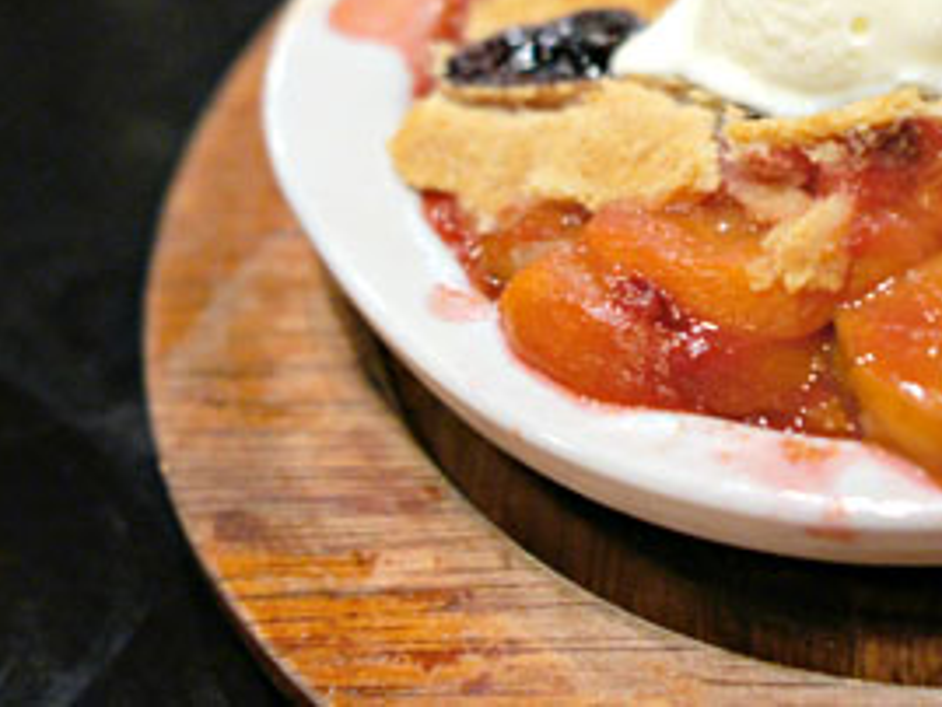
Measure the pastry crust piece near x=558, y=148 for me, longest side. I need it in cm.
3
